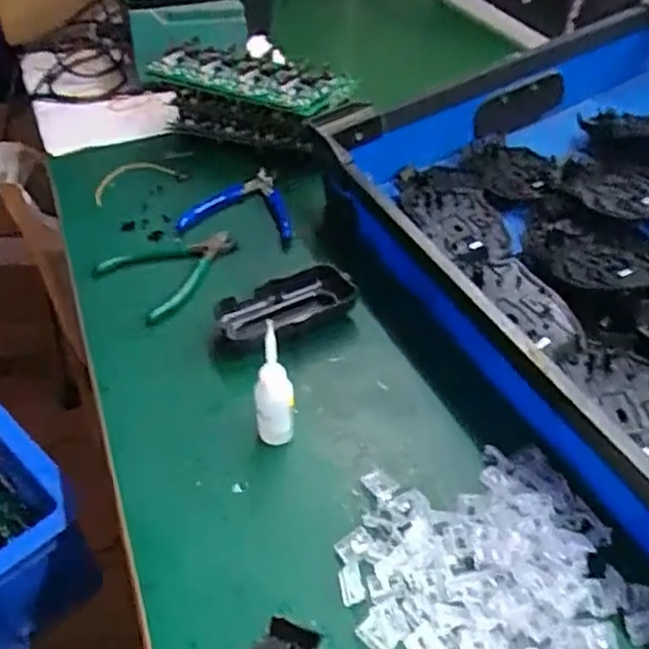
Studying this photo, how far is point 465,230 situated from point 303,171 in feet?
0.633

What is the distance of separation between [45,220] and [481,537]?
25.97 inches

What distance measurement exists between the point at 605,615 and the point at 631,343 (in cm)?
18.9

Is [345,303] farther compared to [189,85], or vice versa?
[189,85]

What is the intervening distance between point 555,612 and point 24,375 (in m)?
1.145

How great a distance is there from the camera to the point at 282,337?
52.3 cm

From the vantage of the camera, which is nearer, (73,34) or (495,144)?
(495,144)

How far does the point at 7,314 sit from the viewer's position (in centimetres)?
125.9

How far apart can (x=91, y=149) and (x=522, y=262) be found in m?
0.513

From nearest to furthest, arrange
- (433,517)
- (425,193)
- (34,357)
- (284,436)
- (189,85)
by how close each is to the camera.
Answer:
(433,517), (284,436), (425,193), (189,85), (34,357)

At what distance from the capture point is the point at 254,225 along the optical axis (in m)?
0.638

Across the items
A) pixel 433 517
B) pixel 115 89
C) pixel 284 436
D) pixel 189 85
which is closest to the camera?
pixel 433 517

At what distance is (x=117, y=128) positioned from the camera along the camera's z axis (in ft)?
2.594

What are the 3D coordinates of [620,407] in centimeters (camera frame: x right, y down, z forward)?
(19.6, 5.5, 44.4)

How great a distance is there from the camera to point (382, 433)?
1.499ft

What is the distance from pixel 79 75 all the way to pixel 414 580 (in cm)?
80.8

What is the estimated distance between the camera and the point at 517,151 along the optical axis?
2.195 ft

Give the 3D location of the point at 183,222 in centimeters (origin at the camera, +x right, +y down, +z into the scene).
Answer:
(-13.3, -9.6, 63.6)

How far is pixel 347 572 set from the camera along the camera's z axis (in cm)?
38.2

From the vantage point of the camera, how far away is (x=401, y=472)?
43.2 centimetres

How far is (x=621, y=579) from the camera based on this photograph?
376mm

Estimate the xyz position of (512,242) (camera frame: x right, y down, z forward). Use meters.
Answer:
(0.156, -0.068, 0.557)

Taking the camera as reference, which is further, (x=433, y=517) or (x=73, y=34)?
(x=73, y=34)
